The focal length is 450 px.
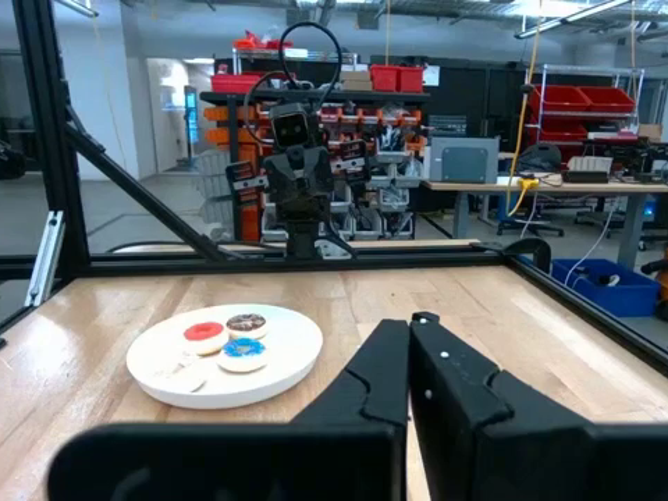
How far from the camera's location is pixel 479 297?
66.1 centimetres

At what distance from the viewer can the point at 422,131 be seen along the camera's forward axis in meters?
2.366

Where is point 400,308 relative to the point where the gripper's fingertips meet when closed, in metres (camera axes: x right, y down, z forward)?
(0.076, 0.062, 0.518)

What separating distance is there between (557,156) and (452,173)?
2.964ft

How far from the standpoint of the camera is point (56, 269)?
715 millimetres

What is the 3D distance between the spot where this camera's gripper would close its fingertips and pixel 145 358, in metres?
0.412

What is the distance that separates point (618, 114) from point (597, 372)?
12.557ft

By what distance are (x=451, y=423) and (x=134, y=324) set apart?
0.580 meters

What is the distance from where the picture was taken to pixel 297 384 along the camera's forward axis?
44.6cm

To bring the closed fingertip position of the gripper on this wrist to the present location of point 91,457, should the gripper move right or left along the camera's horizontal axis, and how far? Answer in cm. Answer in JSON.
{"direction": "left", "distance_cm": 3.6}

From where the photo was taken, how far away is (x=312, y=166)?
574 mm

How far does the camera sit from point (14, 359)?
497mm

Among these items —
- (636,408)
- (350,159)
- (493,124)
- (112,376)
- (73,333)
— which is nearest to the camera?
(636,408)

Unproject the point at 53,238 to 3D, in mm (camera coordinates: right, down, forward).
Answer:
(-409, -17, 680)

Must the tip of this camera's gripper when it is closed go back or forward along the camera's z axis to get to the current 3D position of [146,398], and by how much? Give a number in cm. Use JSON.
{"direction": "forward", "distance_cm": 31.7}

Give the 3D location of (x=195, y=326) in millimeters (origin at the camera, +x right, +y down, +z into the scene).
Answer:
(-155, 85, 516)

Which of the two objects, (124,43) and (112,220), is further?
(124,43)

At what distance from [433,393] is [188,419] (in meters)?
0.368

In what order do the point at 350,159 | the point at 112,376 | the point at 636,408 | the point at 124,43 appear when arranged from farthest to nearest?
the point at 124,43
the point at 350,159
the point at 112,376
the point at 636,408

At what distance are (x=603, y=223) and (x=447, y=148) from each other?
225.3 cm

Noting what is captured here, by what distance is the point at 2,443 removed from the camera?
37.2 cm

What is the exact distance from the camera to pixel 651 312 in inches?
92.14

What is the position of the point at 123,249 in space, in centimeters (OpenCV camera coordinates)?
(-39.0, -0.1, 85.8)

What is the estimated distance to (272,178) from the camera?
1.905ft

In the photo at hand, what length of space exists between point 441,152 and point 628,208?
1.394 meters

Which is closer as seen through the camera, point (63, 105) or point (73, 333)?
point (73, 333)
